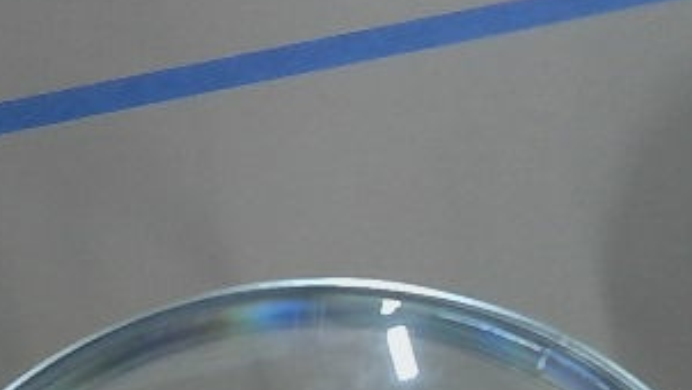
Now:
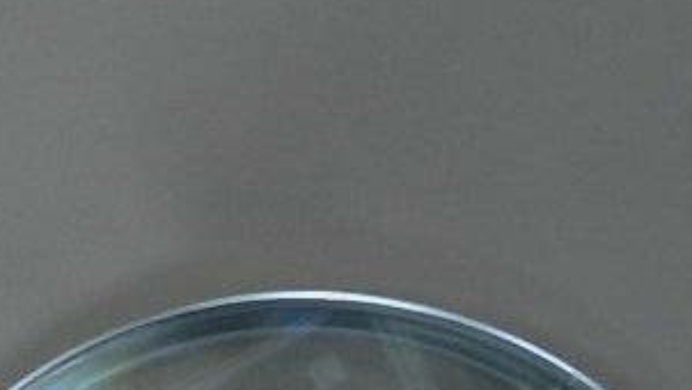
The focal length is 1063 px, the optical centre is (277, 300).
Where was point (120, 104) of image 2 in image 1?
out of view
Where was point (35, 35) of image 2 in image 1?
out of view
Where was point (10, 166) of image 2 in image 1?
out of view
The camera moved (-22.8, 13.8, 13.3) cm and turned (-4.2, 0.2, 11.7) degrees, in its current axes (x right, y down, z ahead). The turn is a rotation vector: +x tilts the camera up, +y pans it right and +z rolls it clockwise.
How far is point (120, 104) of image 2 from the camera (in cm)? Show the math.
Same point in image 1: out of view, so can't triangulate
Estimated depth ~ 20.1 cm
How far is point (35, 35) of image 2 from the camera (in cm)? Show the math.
Same point in image 1: out of view, so can't triangulate
Estimated depth ~ 20.0 cm
